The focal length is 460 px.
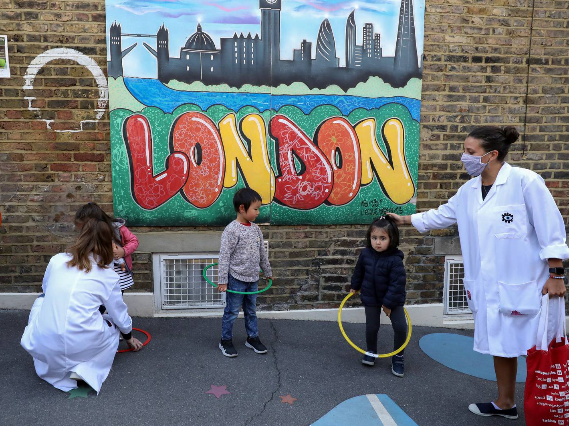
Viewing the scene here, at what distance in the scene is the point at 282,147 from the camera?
16.0ft

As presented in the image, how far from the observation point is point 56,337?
3337mm

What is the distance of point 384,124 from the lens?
16.4 ft

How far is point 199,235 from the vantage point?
490 centimetres

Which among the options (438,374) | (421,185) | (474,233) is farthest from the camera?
(421,185)

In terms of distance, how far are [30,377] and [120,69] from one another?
9.66ft

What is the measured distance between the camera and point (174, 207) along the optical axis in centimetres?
482

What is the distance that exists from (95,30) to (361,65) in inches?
109

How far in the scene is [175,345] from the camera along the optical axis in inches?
170

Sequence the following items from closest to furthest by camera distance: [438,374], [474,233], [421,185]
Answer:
[474,233] → [438,374] → [421,185]

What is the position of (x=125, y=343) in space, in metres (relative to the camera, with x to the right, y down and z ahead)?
(-1.50, 1.23, 4.32)

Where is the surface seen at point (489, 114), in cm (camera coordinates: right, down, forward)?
(226, -109, 515)

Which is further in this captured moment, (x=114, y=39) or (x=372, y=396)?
(x=114, y=39)

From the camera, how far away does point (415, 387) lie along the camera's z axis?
3.86 metres

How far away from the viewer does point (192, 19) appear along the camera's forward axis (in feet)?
15.1

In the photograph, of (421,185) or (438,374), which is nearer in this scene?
(438,374)

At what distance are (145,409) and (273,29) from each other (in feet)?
12.2

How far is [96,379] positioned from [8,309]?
2.03 metres

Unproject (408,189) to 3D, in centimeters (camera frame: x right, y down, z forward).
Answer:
(137, -26, 514)

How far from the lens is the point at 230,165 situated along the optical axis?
483 centimetres

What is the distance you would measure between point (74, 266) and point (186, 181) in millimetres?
1634

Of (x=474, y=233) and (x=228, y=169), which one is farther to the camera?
(x=228, y=169)

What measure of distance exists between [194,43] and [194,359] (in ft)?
10.2
